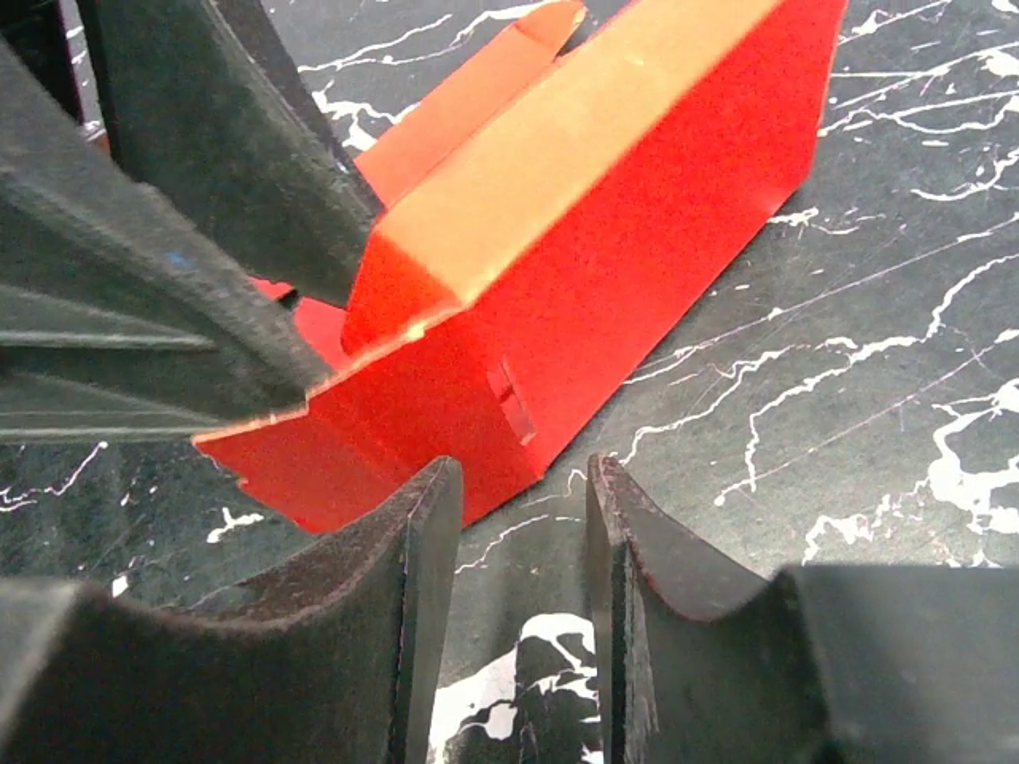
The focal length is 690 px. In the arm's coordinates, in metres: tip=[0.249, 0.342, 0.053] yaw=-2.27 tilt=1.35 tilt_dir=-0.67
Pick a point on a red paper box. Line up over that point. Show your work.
Red paper box: at (596, 304)
Spot straight below the gripper: (541, 520)
Gap right in the image ≈ 0.019 m
Gap up in the image ≈ 0.030 m
Image right, in the arm's axes = (cos(yaw), sin(yaw)) = (cos(-2.27), sin(-2.27)) = (-0.644, -0.765)
Image up, in the arm's axes = (-sin(yaw), cos(yaw)) = (0.765, -0.644)
Move = gap right × image right + gap up × image up = 0.019 × (-0.644, -0.765) + 0.030 × (0.765, -0.644) = (0.011, -0.034) m
Target = tip + move = (0.249, 0.342) + (0.011, -0.034) = (0.260, 0.308) m
Length of the move = √(0.011² + (-0.034)²) = 0.036 m
Lined up before moving (within 0.02 m)? 0.036 ≥ 0.02, so no
